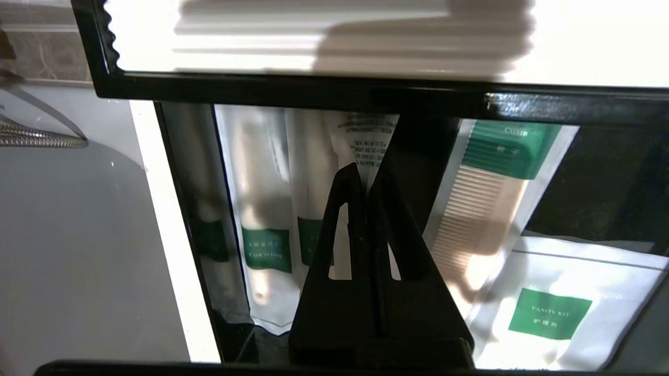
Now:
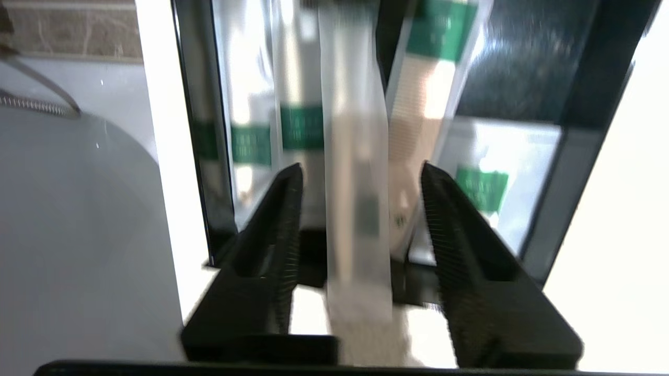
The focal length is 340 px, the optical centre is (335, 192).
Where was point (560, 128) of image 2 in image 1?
[664, 256]
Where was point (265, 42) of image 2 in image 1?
[281, 147]
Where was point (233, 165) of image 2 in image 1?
[247, 266]
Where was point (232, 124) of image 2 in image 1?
[243, 225]
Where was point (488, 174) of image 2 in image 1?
[562, 297]
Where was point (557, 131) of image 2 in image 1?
[661, 259]
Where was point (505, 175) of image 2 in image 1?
[585, 301]
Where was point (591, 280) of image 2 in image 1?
out of view
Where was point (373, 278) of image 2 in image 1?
out of view
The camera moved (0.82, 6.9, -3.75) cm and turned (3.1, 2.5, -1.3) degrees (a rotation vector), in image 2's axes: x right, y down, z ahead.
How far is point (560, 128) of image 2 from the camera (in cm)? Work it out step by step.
Match in image 1: (664, 256)
Lens distortion: small
Without the rotation = (664, 256) rotated by (-3.1, -2.5, 1.3) degrees = (638, 279)
Parallax in y = 279 - 128 = 151 px
Pixels from centre = 279 - 192 = 87 px
Depth = (focal length · move down - pixels from centre · move ahead) / parallax = (340 · 6.9 - 87 · (-3.75)) / 151 = (2346 - (-326.25)) / 151 = 2672.25 / 151 = 17.7 cm
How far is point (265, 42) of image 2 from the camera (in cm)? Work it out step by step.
Match in image 1: (281, 147)
Lens distortion: small
Without the rotation = (281, 147) rotated by (-3.1, -2.5, 1.3) degrees = (267, 164)
Parallax in y = 164 - 42 = 122 px
Pixels from centre = 164 - 192 = -28 px
Depth = (focal length · move down - pixels from centre · move ahead) / parallax = (340 · 6.9 - (-28) · (-3.75)) / 122 = (2346 - 105) / 122 = 2241 / 122 = 18.4 cm
